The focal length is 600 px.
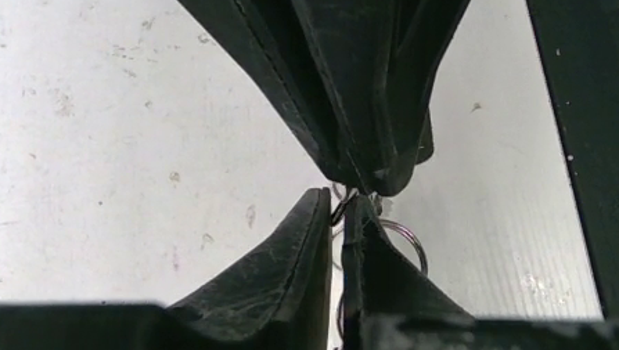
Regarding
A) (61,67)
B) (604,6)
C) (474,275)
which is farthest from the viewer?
(61,67)

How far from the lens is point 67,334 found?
3.5 cm

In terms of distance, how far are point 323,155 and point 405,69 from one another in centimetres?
2.7

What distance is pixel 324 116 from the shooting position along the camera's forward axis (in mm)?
115

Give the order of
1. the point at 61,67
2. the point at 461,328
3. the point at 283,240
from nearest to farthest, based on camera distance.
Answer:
the point at 461,328, the point at 283,240, the point at 61,67

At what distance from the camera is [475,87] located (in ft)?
0.98

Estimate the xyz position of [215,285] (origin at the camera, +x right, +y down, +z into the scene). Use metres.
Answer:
(-0.013, 0.016, 0.090)

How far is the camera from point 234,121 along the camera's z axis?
12.32 inches

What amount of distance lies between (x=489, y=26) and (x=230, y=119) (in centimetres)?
14.5

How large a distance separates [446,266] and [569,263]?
0.187 ft

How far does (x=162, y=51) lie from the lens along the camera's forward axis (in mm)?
330

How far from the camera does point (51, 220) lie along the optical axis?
0.31m

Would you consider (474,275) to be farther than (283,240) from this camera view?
Yes

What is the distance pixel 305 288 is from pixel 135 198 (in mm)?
236

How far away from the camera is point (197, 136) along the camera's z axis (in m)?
0.31

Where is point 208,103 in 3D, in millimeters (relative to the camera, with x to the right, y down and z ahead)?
(-52, -38, 318)

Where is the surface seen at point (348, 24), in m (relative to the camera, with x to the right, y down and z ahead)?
(0.006, -0.022, 0.084)

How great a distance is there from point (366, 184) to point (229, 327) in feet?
0.21

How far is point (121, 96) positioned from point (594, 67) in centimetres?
24.8

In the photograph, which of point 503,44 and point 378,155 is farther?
point 503,44

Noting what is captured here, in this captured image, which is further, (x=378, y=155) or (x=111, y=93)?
(x=111, y=93)

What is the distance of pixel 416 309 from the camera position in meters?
0.08

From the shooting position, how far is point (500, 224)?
280 mm
